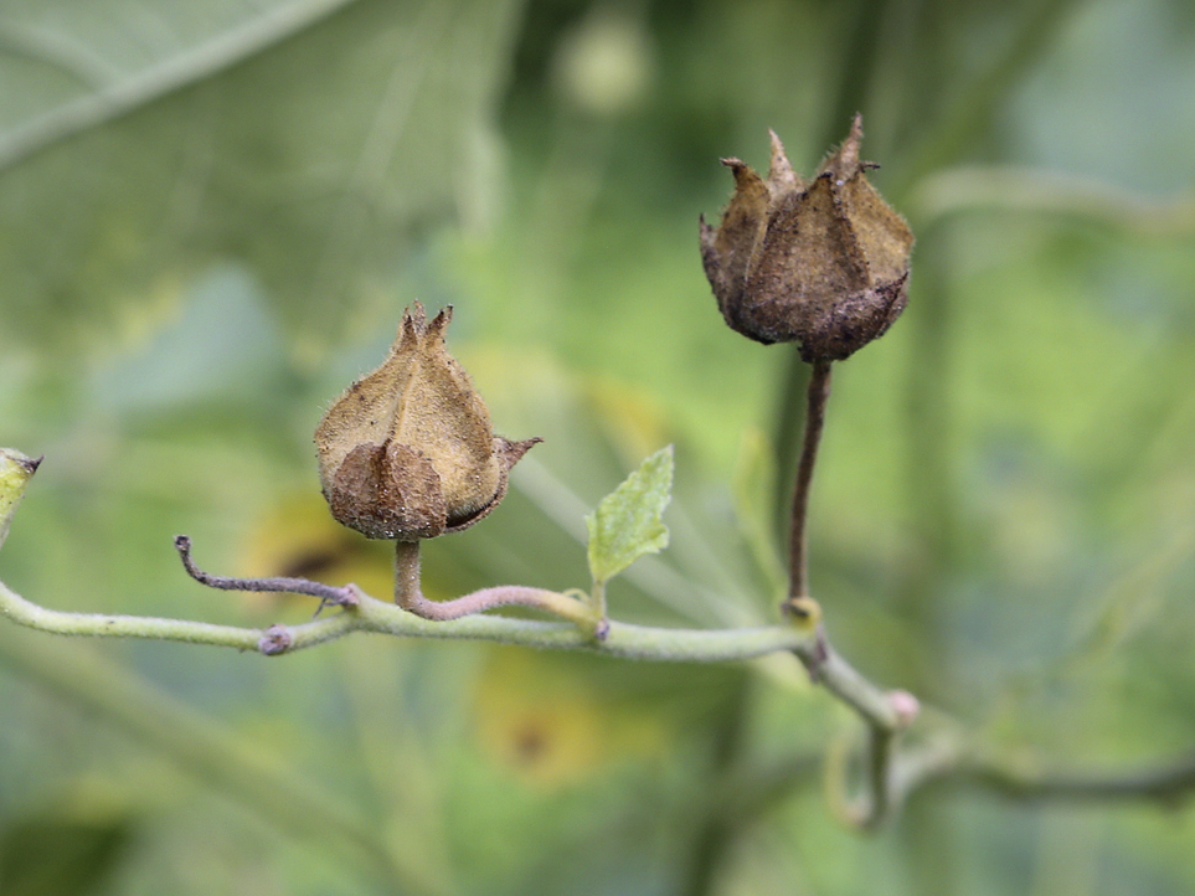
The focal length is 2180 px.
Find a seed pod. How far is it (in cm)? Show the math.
Location: (809, 255)
Opposite edges: (727, 159), (877, 336)
Span in pixels = sqrt((877 - 727)**2 + (336 - 159)**2) = 232 px
True span ~ 1.9 cm
Depth = focal length * true span / span in pixels = 2180 * 1.9 / 232 = 17.9 cm
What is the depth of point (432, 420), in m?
0.176
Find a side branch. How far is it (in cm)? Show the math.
Location: (804, 485)
Opposite edges: (792, 606), (819, 359)
Span in pixels = sqrt((819 - 792)**2 + (606 - 359)**2) = 248 px
True span ~ 2.2 cm
Depth = focal length * true span / span in pixels = 2180 * 2.2 / 248 = 19.3 cm
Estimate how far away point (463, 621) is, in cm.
17.9
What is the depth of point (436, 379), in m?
0.176
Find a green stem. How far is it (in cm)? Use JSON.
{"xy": [422, 631], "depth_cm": 18.0}
